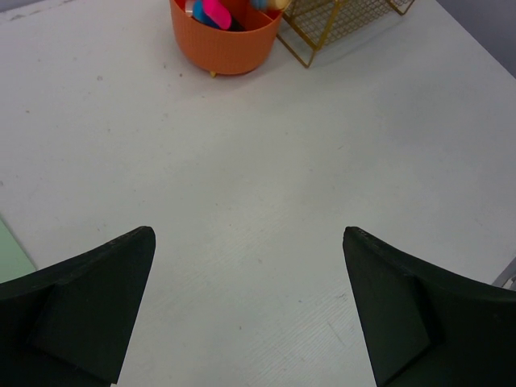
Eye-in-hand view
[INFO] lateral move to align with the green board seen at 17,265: 0.253m to the left
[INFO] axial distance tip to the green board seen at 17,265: 0.072m
